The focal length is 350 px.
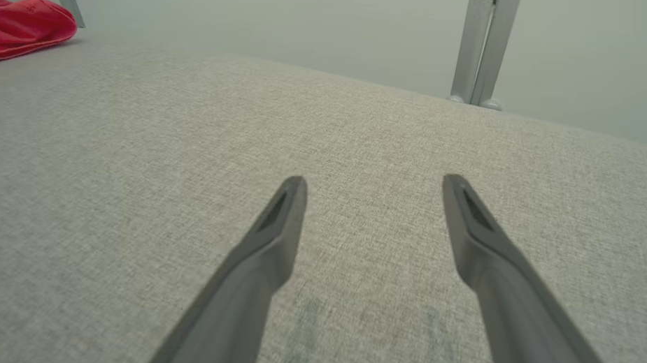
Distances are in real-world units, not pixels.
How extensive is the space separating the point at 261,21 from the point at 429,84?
1.023 ft

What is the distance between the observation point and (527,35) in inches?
17.32

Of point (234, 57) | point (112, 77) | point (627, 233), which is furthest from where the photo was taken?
point (234, 57)

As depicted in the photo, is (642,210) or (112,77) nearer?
(642,210)

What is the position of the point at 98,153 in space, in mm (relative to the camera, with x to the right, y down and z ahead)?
(-127, -16, 207)

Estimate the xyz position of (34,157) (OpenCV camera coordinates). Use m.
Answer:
(-0.162, -0.014, 0.206)

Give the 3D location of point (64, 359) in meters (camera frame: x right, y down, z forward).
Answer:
(-0.082, 0.057, 0.119)

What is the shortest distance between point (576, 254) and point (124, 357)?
0.179m

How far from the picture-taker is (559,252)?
0.144 meters

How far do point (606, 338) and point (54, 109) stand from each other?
335mm

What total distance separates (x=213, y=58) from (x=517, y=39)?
0.405m

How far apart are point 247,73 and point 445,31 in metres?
0.326

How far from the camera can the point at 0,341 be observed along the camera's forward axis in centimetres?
12.7

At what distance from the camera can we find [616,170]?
0.194m

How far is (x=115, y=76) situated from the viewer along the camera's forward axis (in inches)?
11.65

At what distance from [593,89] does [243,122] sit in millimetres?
489

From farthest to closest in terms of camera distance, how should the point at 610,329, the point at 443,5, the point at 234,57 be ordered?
1. the point at 443,5
2. the point at 234,57
3. the point at 610,329

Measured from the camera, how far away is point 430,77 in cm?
53.1

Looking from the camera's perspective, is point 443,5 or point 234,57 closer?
point 234,57

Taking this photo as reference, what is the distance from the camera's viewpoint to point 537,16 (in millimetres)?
420

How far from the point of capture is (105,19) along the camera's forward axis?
0.753 metres

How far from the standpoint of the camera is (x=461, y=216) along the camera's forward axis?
88mm
